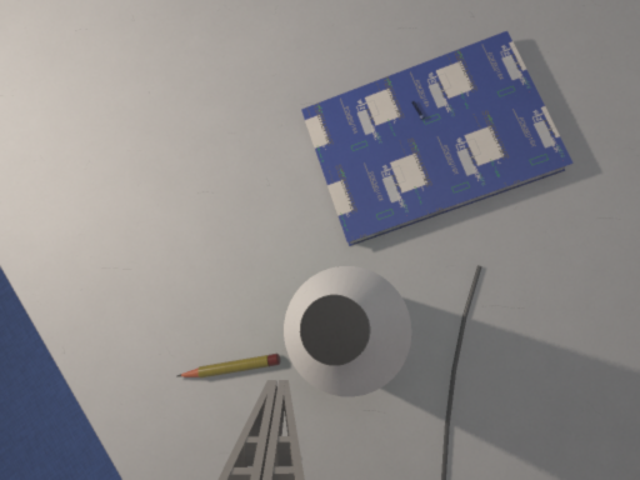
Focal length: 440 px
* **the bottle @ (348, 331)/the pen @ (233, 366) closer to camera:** The bottle.
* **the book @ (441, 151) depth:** 14.1 inches.
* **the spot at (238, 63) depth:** 16.8 inches.
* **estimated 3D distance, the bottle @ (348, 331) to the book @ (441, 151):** 8.7 inches.
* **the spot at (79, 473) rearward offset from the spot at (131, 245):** 28.3 inches.
